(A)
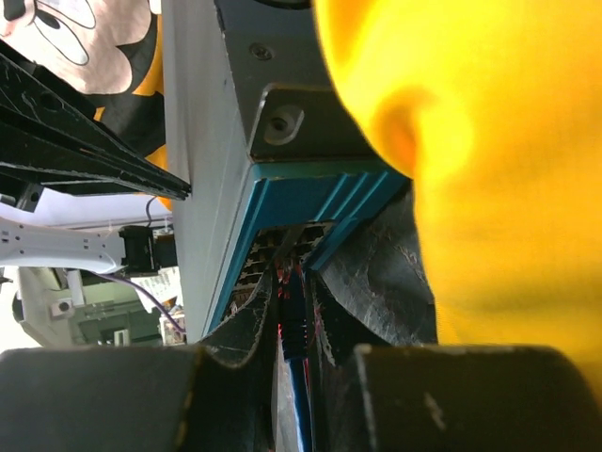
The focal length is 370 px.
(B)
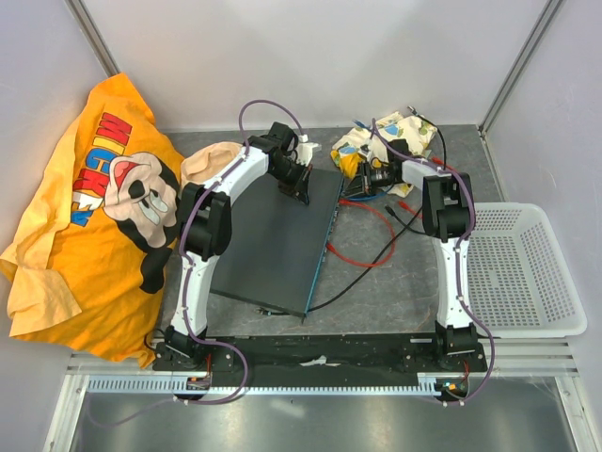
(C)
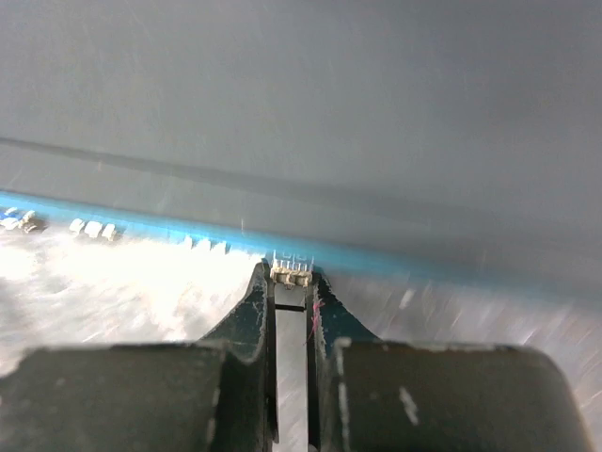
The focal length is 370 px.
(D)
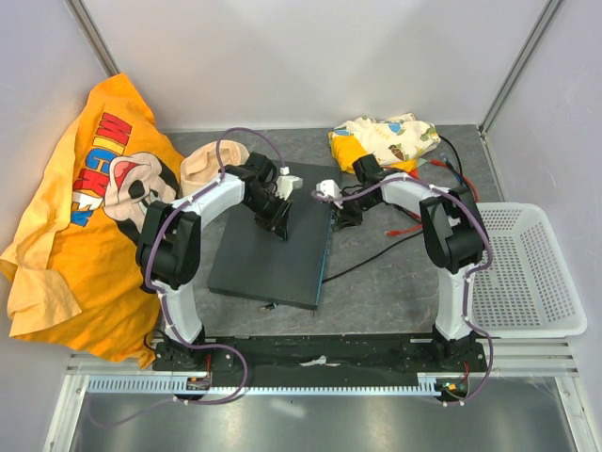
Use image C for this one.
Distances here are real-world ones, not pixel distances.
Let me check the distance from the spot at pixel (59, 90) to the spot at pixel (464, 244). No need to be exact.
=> Just about 7 in.
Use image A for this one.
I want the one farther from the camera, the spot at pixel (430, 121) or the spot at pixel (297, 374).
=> The spot at pixel (297, 374), by depth.
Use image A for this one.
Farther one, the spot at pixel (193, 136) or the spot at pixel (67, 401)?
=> The spot at pixel (193, 136) is the farther one.
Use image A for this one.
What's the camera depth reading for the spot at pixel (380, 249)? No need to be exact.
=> Roughly 5 in from the viewpoint.
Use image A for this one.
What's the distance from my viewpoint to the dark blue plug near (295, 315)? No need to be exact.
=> Roughly 5 in from the viewpoint.
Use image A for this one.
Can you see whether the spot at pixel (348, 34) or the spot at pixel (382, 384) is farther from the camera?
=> The spot at pixel (348, 34), it's more distant.
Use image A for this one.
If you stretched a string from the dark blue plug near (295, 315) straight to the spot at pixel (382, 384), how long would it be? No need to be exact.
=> About 4 in.
